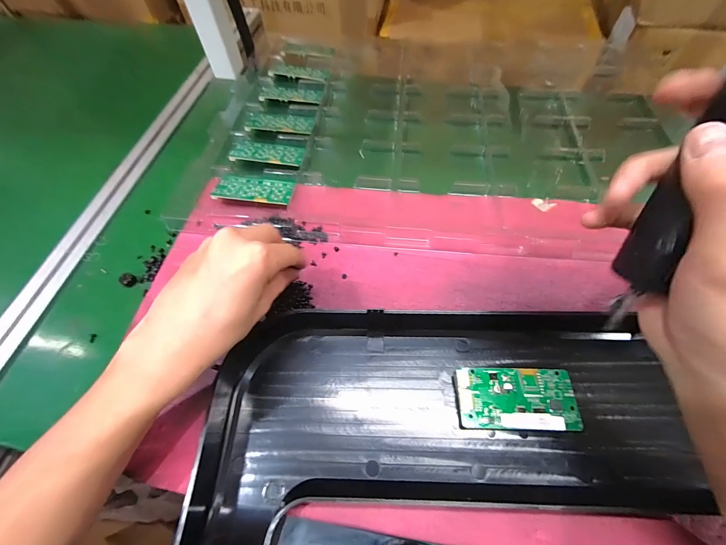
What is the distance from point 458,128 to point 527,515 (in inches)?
17.59

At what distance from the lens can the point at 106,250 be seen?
0.374 meters

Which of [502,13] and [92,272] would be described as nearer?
[92,272]

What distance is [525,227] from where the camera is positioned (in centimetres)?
36.0

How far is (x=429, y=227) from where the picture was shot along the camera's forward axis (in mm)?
372

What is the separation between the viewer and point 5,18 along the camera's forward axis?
2.465 ft

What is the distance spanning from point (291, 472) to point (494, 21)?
45.19 inches

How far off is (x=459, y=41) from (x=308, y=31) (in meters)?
0.392

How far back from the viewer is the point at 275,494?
0.252m

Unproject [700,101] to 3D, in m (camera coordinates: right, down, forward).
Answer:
(0.151, -0.077, 0.149)

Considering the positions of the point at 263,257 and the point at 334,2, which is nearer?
the point at 263,257

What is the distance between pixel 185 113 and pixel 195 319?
45.9 cm

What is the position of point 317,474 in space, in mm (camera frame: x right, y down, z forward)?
(-36, 159, 261)

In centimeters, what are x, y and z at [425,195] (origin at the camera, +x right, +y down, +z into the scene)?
(7.6, -9.3, 40.2)

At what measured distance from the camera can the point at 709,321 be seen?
14.3cm

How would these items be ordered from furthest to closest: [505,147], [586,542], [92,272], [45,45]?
1. [45,45]
2. [505,147]
3. [92,272]
4. [586,542]

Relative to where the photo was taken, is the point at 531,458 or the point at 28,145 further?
the point at 28,145

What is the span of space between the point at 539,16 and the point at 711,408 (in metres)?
1.101

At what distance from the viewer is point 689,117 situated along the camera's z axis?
151 millimetres

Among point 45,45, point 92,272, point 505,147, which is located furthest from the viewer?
point 45,45

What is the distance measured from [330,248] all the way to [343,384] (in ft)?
0.483

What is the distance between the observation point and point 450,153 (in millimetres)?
450

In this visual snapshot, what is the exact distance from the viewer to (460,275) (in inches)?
13.67
